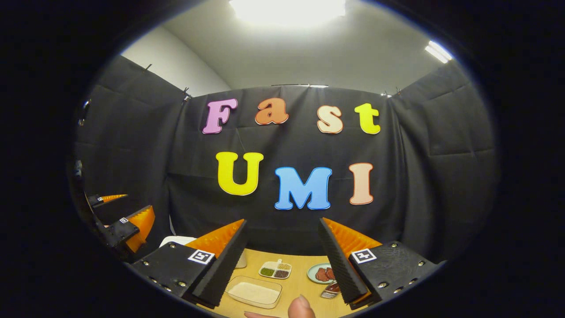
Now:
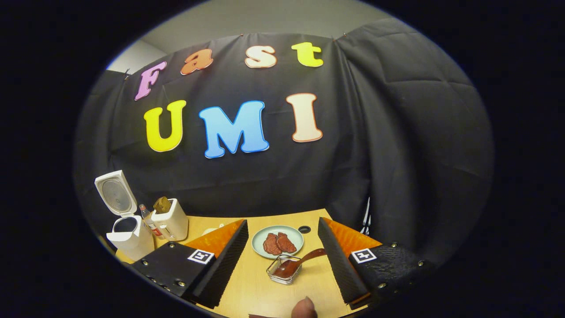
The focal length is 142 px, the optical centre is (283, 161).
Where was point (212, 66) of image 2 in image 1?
[288, 123]
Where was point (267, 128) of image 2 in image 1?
[331, 191]
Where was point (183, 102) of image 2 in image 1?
[261, 156]
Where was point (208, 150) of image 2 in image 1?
[278, 202]
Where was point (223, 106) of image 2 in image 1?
[297, 168]
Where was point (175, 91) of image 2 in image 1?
[251, 139]
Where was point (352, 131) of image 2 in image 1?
[395, 194]
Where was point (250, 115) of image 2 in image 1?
[320, 180]
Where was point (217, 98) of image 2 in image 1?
[291, 158]
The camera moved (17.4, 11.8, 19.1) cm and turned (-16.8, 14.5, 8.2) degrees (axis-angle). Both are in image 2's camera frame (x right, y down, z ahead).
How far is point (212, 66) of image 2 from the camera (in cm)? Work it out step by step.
In image 1: (288, 123)
Lens distortion: too large to triangulate
Depth ≈ 57.9 cm
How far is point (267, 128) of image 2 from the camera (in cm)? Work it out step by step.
In image 1: (331, 191)
Lens distortion: too large to triangulate
Depth ≈ 71.7 cm
